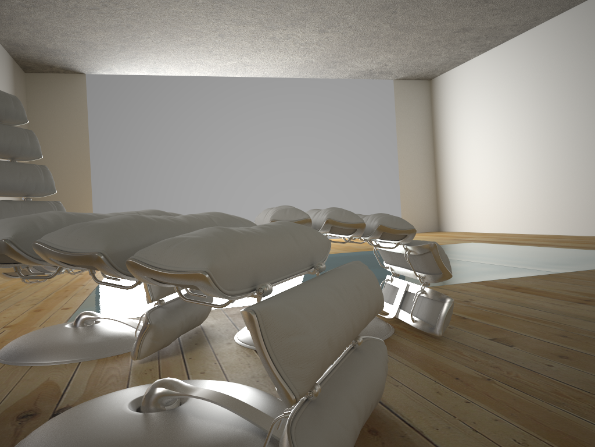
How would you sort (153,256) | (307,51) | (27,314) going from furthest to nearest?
(307,51) > (27,314) > (153,256)

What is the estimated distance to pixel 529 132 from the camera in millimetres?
6259

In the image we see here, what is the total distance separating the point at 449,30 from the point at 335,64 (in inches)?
66.1

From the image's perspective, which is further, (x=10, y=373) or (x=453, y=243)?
(x=453, y=243)

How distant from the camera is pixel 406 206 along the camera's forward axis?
26.9 feet

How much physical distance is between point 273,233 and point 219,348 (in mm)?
845

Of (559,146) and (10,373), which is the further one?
(559,146)

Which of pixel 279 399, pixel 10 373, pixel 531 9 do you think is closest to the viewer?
pixel 279 399

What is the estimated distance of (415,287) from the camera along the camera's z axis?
1750 mm

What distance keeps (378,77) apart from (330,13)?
2847 millimetres

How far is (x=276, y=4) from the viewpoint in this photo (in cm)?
501

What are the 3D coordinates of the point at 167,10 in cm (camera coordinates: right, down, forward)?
(-127, -191, 500)

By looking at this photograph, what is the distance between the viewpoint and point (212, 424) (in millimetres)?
896

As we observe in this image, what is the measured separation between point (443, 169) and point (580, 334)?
6.79m

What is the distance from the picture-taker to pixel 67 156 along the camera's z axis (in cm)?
684

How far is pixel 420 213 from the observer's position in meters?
8.25

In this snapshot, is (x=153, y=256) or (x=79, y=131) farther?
(x=79, y=131)

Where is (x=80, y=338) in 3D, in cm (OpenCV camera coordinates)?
(-70, 42, 166)

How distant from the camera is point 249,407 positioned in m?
0.94

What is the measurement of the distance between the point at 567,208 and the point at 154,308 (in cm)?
541

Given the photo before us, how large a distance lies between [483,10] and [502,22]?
21.8 inches

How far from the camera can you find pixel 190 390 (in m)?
0.96

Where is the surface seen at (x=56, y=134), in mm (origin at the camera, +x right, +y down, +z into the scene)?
(-3187, -976, 6815)
